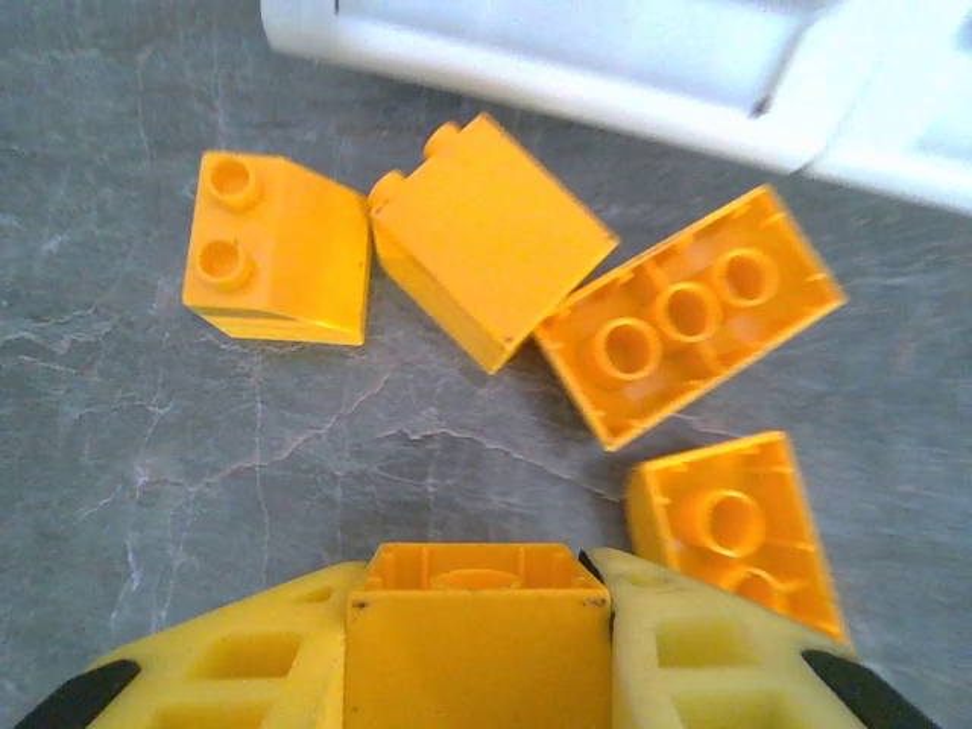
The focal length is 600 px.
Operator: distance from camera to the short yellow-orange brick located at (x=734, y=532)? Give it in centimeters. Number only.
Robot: 12.3
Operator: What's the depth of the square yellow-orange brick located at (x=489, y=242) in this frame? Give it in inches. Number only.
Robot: 4.6
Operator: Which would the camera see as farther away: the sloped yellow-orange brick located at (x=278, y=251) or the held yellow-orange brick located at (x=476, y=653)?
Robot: sloped yellow-orange brick
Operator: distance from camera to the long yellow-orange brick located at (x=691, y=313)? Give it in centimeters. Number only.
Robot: 13.1
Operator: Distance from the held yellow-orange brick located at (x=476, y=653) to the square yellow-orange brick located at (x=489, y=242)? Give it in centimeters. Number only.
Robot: 7.4
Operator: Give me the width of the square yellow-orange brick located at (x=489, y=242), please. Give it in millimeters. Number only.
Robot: 39
